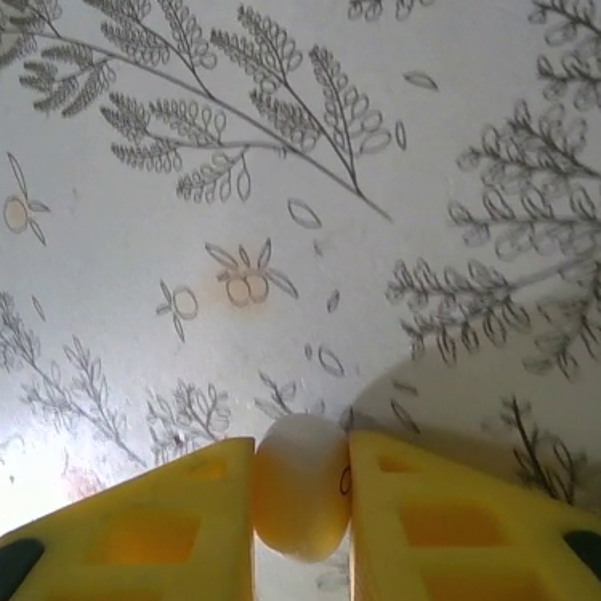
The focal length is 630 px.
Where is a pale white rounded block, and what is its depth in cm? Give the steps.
Location: (300, 465)
Endpoints: (301, 414), (301, 560)
Size in the image = 560 - 414 = 146 px
Actual size ≈ 2.0 cm
Distance from the camera = focal length × actual size / size in the image = 630 × 2.0 / 146 = 8.6 cm
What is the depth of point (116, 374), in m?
0.127
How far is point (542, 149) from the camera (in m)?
0.080
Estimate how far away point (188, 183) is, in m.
0.112
